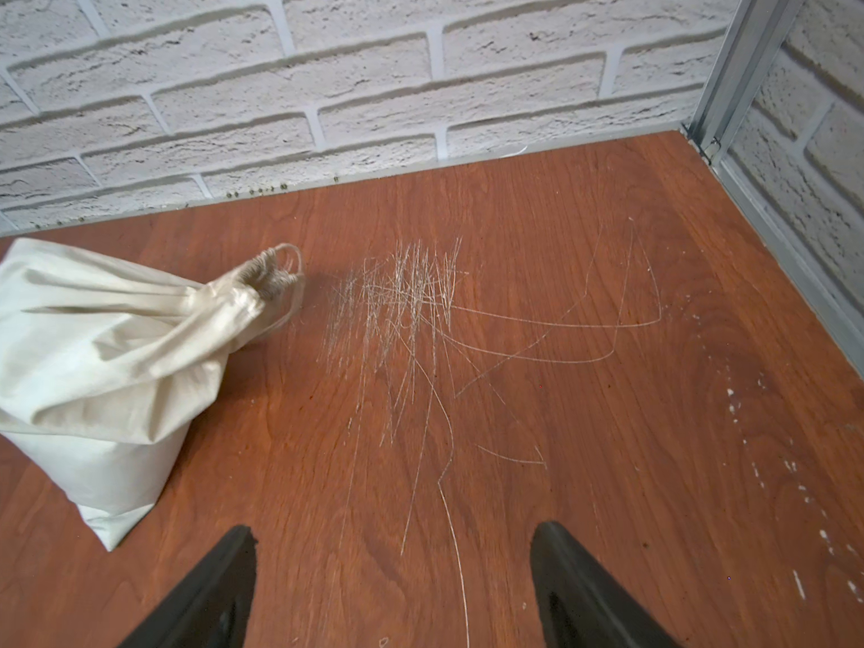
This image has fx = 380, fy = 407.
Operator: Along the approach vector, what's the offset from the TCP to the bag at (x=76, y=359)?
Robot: 9.4 centimetres
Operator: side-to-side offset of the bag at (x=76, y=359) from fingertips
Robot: 15.6 centimetres to the left
